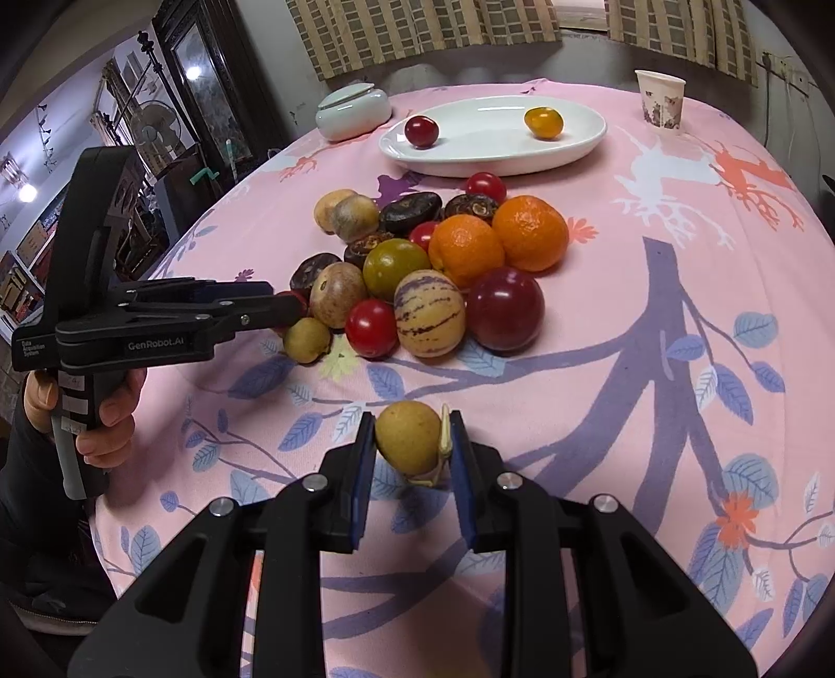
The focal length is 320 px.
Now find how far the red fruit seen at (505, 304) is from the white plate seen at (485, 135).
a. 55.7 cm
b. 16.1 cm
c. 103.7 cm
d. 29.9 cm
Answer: d
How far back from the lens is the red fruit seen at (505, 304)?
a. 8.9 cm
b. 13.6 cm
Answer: b
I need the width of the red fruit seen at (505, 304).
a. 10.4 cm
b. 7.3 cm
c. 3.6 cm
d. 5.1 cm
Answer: c
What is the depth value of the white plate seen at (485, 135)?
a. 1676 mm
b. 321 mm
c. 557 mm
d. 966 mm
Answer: b
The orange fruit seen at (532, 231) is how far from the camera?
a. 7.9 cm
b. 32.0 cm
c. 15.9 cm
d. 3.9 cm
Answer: c
